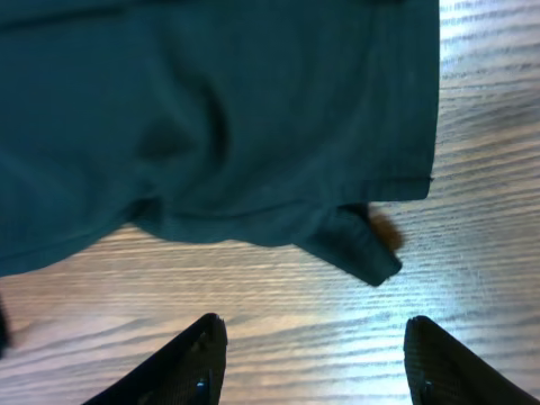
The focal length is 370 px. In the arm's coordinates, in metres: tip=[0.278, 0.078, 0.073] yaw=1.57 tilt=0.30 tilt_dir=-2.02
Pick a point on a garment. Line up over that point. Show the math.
Garment: at (206, 119)
Going straight down, the gripper lands at: (362, 228)
Error right in the picture ≈ -0.078 m
Error up in the picture ≈ 0.047 m
Picture right, in the arm's axes = (cos(yaw), sin(yaw)) = (cos(1.57), sin(1.57)) = (0.001, 1.000)
Picture up, in the arm's axes = (-sin(yaw), cos(yaw)) = (-1.000, 0.001)
Move = error right * picture right + error up * picture up = -0.078 * (0.001, 1.000) + 0.047 * (-1.000, 0.001) = (-0.047, -0.078) m
Goal = tip + move = (0.278, 0.078) + (-0.047, -0.078) = (0.231, 0.000) m
Length of the move = sqrt((-0.047)^2 + (-0.078)^2) = 0.091 m
Lined up already (within 0.02 m)? 0.091 >= 0.02, so no
